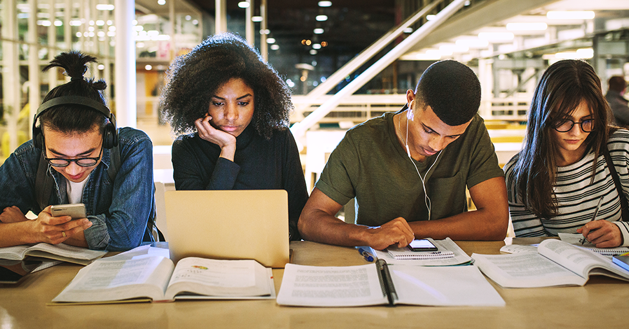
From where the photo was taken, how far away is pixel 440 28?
11442mm

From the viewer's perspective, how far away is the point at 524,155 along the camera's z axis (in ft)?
5.89

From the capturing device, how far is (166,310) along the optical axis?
41.3 inches

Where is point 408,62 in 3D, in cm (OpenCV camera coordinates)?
(270, -291, 1423)

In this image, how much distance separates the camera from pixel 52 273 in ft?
4.25

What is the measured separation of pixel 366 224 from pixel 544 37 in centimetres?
871

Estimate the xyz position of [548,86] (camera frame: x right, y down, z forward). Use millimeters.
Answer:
(821, -273, 1736)

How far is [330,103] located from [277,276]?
197 centimetres

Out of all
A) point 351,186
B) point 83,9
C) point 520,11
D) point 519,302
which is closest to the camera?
point 519,302

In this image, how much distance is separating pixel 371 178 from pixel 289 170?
1.12ft

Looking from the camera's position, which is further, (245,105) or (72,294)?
(245,105)

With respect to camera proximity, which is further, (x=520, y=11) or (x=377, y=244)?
(x=520, y=11)

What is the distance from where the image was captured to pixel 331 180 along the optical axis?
173 cm

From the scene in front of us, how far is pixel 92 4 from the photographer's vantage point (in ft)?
34.8

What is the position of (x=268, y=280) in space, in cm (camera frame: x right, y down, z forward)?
(-11, 27, 119)

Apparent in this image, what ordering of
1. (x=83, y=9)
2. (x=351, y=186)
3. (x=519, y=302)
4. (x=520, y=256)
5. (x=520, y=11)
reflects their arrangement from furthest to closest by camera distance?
1. (x=83, y=9)
2. (x=520, y=11)
3. (x=351, y=186)
4. (x=520, y=256)
5. (x=519, y=302)

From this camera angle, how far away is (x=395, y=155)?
1.75 m

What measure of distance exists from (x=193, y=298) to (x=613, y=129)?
1563mm

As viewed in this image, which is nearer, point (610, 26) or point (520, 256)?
point (520, 256)

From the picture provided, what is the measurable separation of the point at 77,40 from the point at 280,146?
9.49 metres

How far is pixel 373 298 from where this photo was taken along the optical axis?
107 cm

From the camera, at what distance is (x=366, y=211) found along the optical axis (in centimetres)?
181

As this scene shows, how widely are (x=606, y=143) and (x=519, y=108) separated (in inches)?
304
